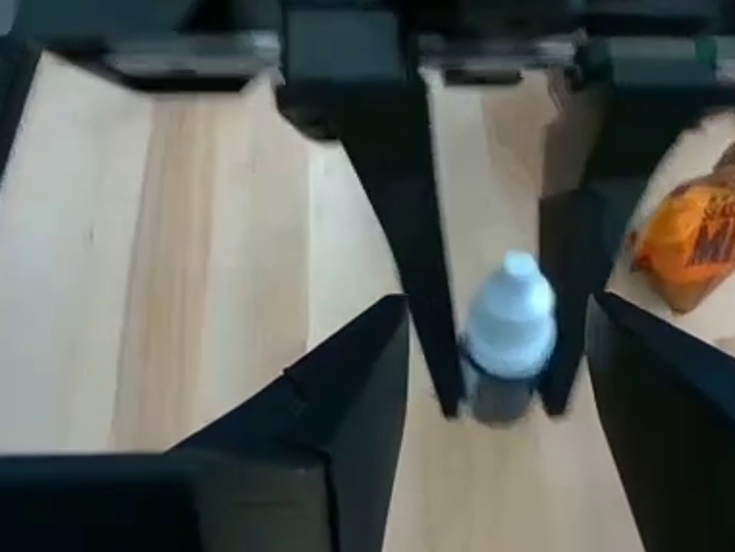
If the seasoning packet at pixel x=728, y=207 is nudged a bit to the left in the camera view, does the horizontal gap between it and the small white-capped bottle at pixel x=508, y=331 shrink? yes
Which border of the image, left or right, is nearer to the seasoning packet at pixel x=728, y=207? right
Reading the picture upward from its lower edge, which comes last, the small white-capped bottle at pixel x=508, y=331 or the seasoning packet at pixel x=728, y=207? the seasoning packet
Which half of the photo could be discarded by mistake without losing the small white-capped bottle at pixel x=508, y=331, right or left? left
